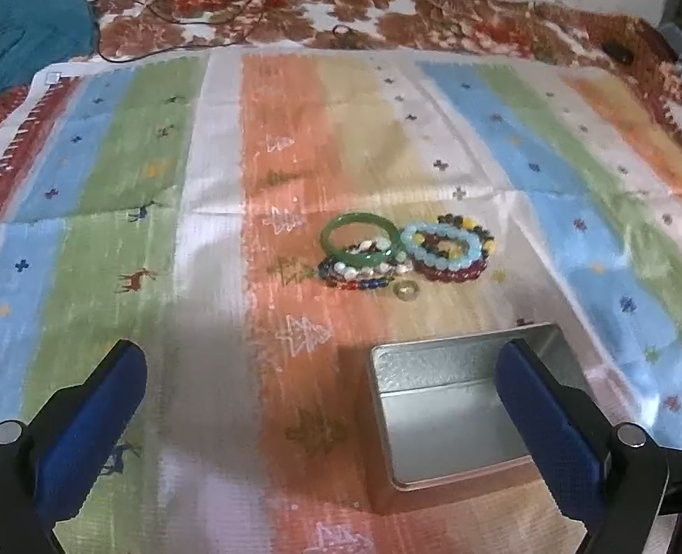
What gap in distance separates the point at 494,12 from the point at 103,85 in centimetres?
88.4

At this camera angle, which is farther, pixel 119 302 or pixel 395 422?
pixel 119 302

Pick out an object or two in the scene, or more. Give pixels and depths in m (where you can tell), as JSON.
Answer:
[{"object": "small ring", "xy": [406, 289]}, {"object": "red floral bedspread", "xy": [453, 9], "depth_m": 0.838}, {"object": "dark red bead bracelet", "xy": [453, 275]}]

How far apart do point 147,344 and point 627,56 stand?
4.037ft

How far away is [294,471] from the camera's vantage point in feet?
0.850

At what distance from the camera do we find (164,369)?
0.965ft

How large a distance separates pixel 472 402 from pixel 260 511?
16.8cm

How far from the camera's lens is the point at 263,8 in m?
0.789

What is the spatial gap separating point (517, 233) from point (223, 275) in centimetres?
29.9

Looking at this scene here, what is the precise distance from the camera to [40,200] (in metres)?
0.398

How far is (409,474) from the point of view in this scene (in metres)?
0.265

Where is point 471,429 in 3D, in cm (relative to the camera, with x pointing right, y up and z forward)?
(9.4, -11.3, 28.9)

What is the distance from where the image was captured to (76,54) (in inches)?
24.76

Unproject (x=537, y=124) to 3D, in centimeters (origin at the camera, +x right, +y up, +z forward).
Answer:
(31.9, 23.6, 60.5)

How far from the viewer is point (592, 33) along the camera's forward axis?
881 millimetres

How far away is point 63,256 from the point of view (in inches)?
13.88

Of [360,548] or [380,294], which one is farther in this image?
[380,294]

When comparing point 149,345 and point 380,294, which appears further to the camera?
point 380,294
